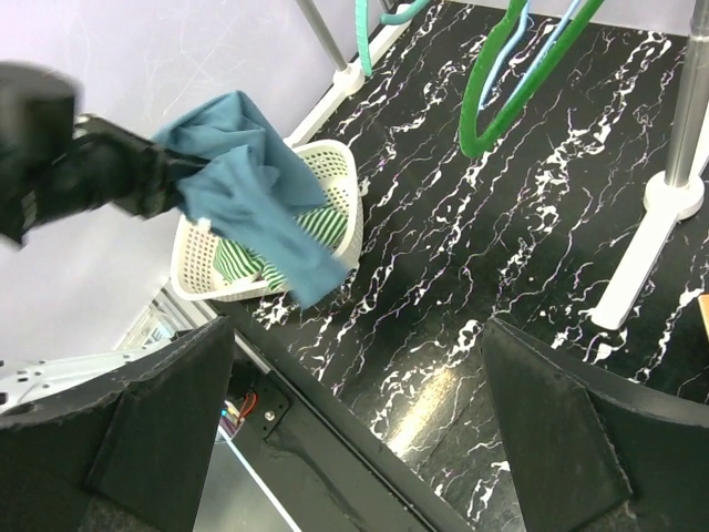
Between point (401, 68) and point (423, 237), the one that comes first in depth is point (423, 237).
Relative to the camera, point (284, 343) sits at a depth of 69.9 cm.
Looking at point (474, 59) and point (635, 469), the camera sits closer to point (635, 469).
